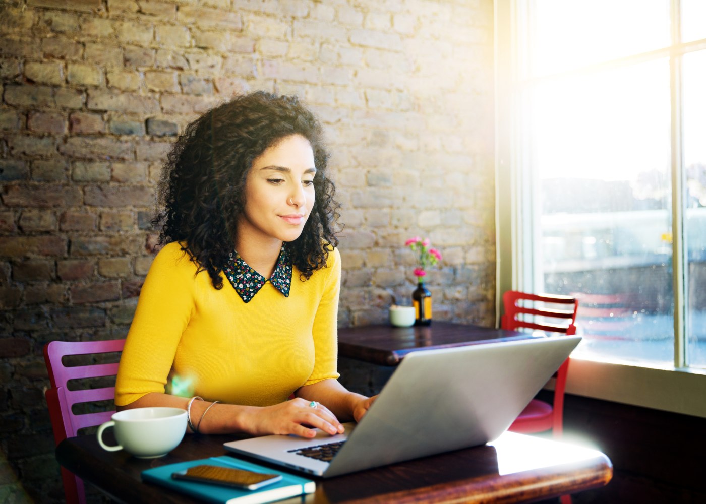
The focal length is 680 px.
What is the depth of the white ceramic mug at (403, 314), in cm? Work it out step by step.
Opposite edges: (389, 316), (415, 316)
Actual size across the line of sight ≈ 12.5 cm
Size in the image = 415 - 389 = 26 px
Distance from the camera = focal length * actual size / size in the image = 680 * 12.5 / 26 = 326.9 cm
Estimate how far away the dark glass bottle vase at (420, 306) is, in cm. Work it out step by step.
Opposite edges: (422, 282), (421, 324)
Actual size across the line of sight ≈ 20.9 cm
Size in the image = sqrt((422 - 421)^2 + (324 - 282)^2) = 42 px
Distance from the camera = focal length * actual size / size in the image = 680 * 20.9 / 42 = 338.4 cm
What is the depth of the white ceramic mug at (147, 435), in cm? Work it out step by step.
Opposite edges: (96, 432), (185, 432)
Actual size across the line of sight ≈ 14.3 cm
Size in the image = 185 - 96 = 89 px
Distance from the camera = focal length * actual size / size in the image = 680 * 14.3 / 89 = 109.3 cm
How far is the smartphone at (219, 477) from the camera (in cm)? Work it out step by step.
Opposite edges: (177, 471), (270, 484)
Actual size across the line of sight ≈ 12.9 cm
Size in the image = sqrt((270 - 177)^2 + (484 - 471)^2) = 94 px
Distance from the camera = focal length * actual size / size in the image = 680 * 12.9 / 94 = 93.3 cm
